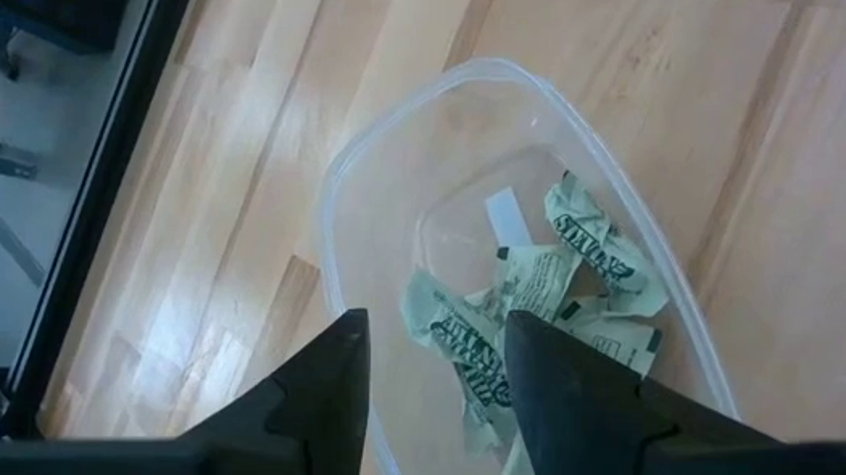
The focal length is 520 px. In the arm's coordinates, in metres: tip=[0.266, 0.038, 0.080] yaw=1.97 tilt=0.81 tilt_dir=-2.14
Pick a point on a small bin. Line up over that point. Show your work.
Small bin: at (485, 134)
Going straight down, the gripper lands at: (545, 357)
Gap right in the image ≈ -0.015 m
Gap up in the image ≈ 0.087 m
Image right, in the arm's axes = (cos(yaw), sin(yaw)) = (cos(1.97), sin(1.97)) = (-0.389, 0.921)
Image up, in the arm's axes = (-sin(yaw), cos(yaw)) = (-0.921, -0.389)
Move = gap right × image right + gap up × image up = -0.015 × (-0.389, 0.921) + 0.087 × (-0.921, -0.389) = (-0.074, -0.048) m
New position = tip + move = (0.266, 0.038) + (-0.074, -0.048) = (0.192, -0.010) m
Distance to move = √((-0.074)² + (-0.048)²) = 0.088 m
Lined up before the move (within 0.02 m)? 0.088 ≥ 0.02, so no
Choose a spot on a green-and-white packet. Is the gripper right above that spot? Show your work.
Green-and-white packet: at (582, 223)
Going straight down, the gripper lands at: (545, 357)
Gap right in the image ≈ 0.019 m
Gap up in the image ≈ 0.038 m
Image right, in the arm's axes = (cos(yaw), sin(yaw)) = (cos(1.97), sin(1.97)) = (-0.389, 0.921)
Image up, in the arm's axes = (-sin(yaw), cos(yaw)) = (-0.921, -0.389)
Move = gap right × image right + gap up × image up = 0.019 × (-0.389, 0.921) + 0.038 × (-0.921, -0.389) = (-0.042, 0.003) m
New position = tip + move = (0.266, 0.038) + (-0.042, 0.003) = (0.224, 0.041) m
Distance to move = √((-0.042)² + 0.003²) = 0.042 m
Lined up (within 0.02 m)? 0.042 ≥ 0.02, so no
